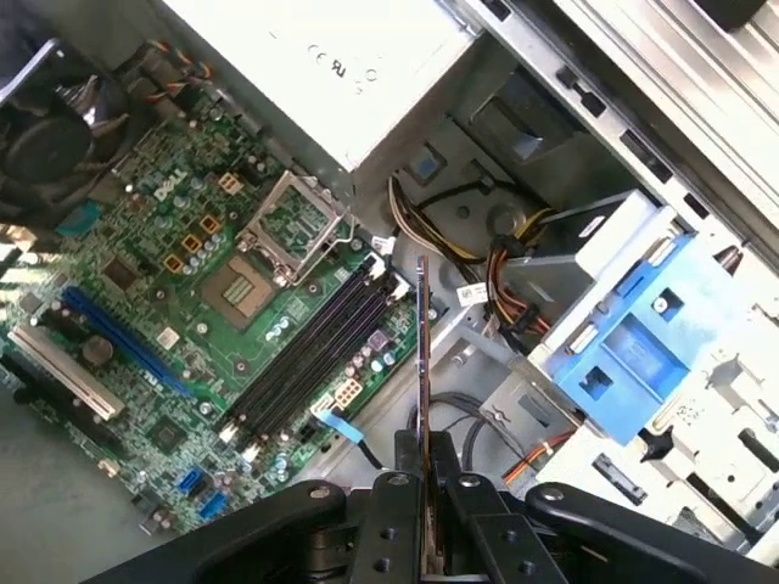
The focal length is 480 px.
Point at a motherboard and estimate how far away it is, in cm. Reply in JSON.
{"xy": [220, 309], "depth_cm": 33.6}
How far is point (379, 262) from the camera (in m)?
0.331
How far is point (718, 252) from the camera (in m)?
0.198
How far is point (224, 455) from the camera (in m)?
0.343
